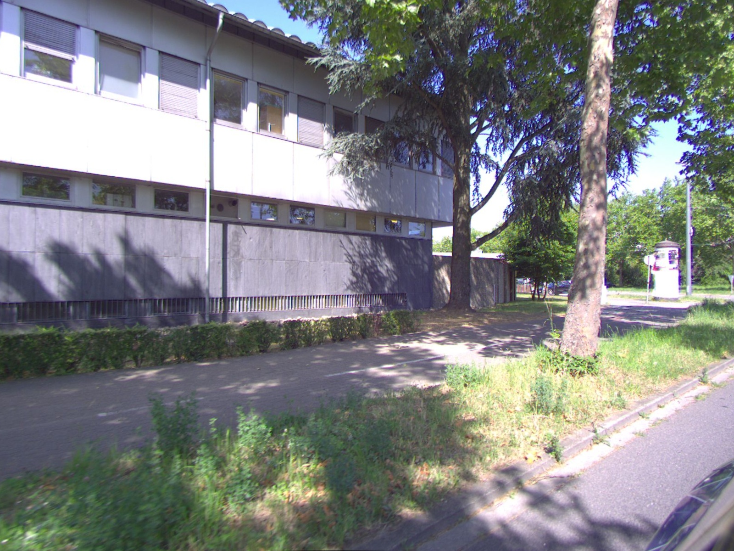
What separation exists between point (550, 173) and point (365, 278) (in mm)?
7753

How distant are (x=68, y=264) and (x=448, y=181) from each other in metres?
14.8

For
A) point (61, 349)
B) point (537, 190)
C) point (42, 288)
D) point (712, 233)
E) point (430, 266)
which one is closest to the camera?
point (61, 349)

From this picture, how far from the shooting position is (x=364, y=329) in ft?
34.4

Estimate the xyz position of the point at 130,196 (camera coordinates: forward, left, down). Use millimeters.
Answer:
(12022, 6476, -2066)

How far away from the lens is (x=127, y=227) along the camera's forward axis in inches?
460

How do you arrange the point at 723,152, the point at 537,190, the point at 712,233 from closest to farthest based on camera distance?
the point at 723,152, the point at 537,190, the point at 712,233

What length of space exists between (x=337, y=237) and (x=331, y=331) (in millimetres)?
7107

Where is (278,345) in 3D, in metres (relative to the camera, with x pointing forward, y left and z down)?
(9.29, 1.82, 1.37)

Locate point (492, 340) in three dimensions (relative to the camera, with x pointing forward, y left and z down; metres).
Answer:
(10.70, -2.88, 1.43)

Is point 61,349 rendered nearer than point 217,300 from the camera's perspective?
Yes

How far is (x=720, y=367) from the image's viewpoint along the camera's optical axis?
24.9 ft

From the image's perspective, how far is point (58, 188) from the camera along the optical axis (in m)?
12.2

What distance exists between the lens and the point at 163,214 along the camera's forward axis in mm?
12263

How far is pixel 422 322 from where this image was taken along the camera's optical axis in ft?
45.0

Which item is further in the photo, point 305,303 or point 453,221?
point 453,221

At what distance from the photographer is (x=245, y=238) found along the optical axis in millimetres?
13985

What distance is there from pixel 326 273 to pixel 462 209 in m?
5.47

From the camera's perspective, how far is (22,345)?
20.3ft

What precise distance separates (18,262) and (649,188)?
86.0 metres

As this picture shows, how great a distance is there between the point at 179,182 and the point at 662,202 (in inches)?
3074

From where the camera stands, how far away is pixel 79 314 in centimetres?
1095

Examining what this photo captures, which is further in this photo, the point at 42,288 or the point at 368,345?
the point at 42,288
